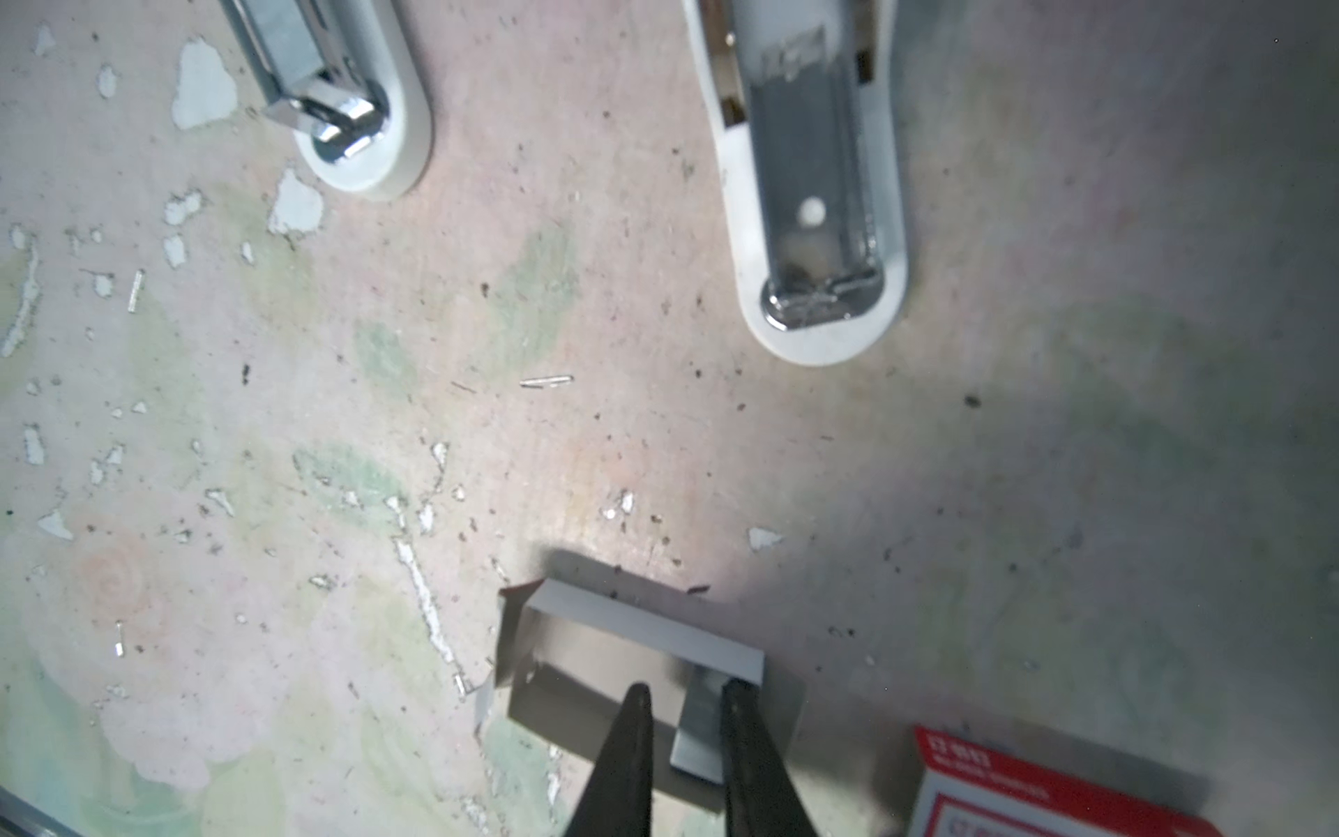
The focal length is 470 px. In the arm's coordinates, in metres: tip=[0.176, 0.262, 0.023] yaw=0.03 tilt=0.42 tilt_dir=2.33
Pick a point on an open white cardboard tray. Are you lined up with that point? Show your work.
Open white cardboard tray: at (637, 630)
Going straight down, the gripper lands at: (675, 707)
Error right in the image ≈ -0.011 m
Error up in the image ≈ 0.011 m
Image right, in the arm's axes = (cos(yaw), sin(yaw)) = (cos(0.03), sin(0.03)) = (1.000, 0.030)
Image up, in the arm's axes = (-sin(yaw), cos(yaw)) = (-0.030, 1.000)
Move = error right × image right + error up × image up = -0.011 × (1.000, 0.030) + 0.011 × (-0.030, 1.000) = (-0.011, 0.011) m
Goal = tip + move = (0.176, 0.262) + (-0.011, 0.011) = (0.165, 0.273) m
Distance to move = √((-0.011)² + 0.011²) = 0.016 m
Lined up (within 0.02 m)? 0.016 < 0.02, so yes
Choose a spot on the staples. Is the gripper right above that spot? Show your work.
Staples: at (699, 731)
Going straight down, the gripper lands at: (675, 707)
Error right in the image ≈ 0.005 m
Error up in the image ≈ -0.001 m
Image right, in the arm's axes = (cos(yaw), sin(yaw)) = (cos(0.03), sin(0.03)) = (1.000, 0.030)
Image up, in the arm's axes = (-sin(yaw), cos(yaw)) = (-0.030, 1.000)
Move = error right × image right + error up × image up = 0.005 × (1.000, 0.030) + (-0.001) × (-0.030, 1.000) = (0.005, -0.001) m
Goal = tip + move = (0.176, 0.262) + (0.005, -0.001) = (0.181, 0.261) m
Distance to move = √(0.005² + (-0.001)²) = 0.005 m
Lined up (within 0.02 m)? 0.005 < 0.02, so yes
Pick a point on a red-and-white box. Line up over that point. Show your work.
Red-and-white box: at (1050, 790)
Going straight down, the gripper lands at: (675, 707)
Error right in the image ≈ 0.067 m
Error up in the image ≈ -0.006 m
Image right, in the arm's axes = (cos(yaw), sin(yaw)) = (cos(0.03), sin(0.03)) = (1.000, 0.030)
Image up, in the arm's axes = (-sin(yaw), cos(yaw)) = (-0.030, 1.000)
Move = error right × image right + error up × image up = 0.067 × (1.000, 0.030) + (-0.006) × (-0.030, 1.000) = (0.067, -0.004) m
Goal = tip + move = (0.176, 0.262) + (0.067, -0.004) = (0.243, 0.258) m
Distance to move = √(0.067² + (-0.004)²) = 0.067 m
Lined up already (within 0.02 m)? 0.067 ≥ 0.02, so no
